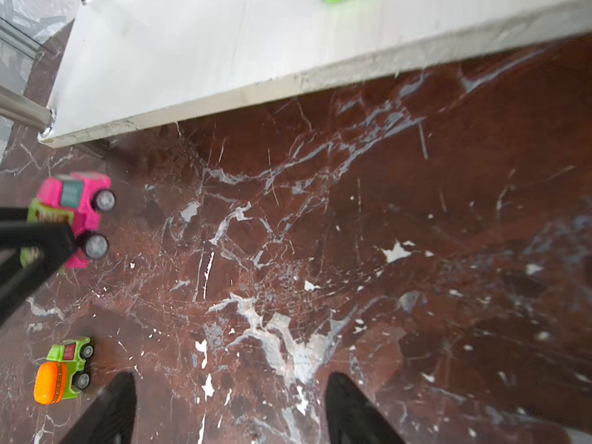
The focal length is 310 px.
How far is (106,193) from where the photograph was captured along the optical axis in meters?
0.143

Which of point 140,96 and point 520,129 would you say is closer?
point 520,129

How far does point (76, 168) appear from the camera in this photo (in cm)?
35.7

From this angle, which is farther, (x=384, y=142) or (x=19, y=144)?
(x=19, y=144)

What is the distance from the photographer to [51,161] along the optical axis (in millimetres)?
398

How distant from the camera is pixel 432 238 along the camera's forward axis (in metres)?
0.176

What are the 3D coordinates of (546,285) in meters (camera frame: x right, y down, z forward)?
(0.099, 0.023, 0.156)

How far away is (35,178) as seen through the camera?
0.410 metres

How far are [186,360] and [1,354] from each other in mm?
320

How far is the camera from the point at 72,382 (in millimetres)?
242

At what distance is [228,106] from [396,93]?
10.0 cm

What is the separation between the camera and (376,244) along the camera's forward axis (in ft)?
0.612

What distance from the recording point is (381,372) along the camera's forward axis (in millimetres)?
171

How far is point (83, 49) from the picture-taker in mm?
280

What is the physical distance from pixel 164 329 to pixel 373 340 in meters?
0.153

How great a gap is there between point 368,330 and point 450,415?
43mm

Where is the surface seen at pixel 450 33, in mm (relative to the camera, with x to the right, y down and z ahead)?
(54, -65, 128)

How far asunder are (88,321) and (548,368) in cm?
32.5

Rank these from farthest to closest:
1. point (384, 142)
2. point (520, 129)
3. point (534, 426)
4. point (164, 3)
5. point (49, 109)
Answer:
point (49, 109)
point (164, 3)
point (384, 142)
point (520, 129)
point (534, 426)

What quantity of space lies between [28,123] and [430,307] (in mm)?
362

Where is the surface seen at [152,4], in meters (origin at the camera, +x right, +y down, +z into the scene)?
(-0.119, -0.170, 0.234)

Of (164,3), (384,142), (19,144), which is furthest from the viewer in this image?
(19,144)

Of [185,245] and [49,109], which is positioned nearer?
[185,245]
